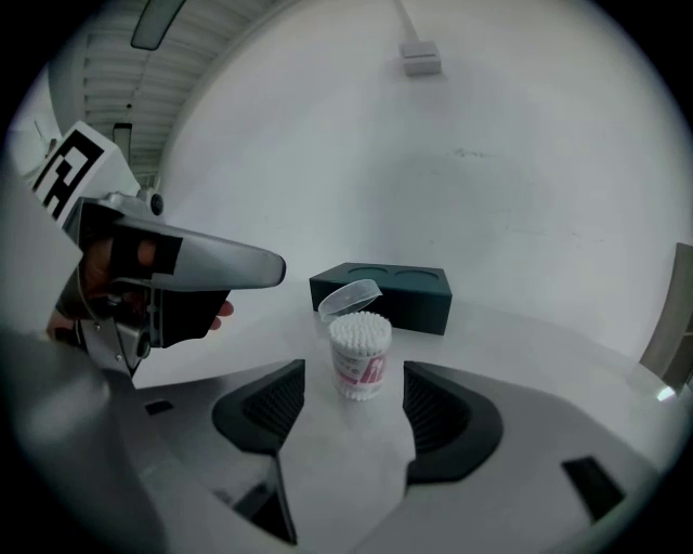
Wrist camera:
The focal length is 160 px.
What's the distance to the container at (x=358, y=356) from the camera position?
roughly 12.3 cm
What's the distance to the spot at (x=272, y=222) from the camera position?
roughly 49.5 cm
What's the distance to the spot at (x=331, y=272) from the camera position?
roughly 32.7 cm
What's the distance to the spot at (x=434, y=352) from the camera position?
roughly 19.9 cm
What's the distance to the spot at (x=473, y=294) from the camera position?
roughly 30.3 cm
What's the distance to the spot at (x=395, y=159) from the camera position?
roughly 29.6 cm
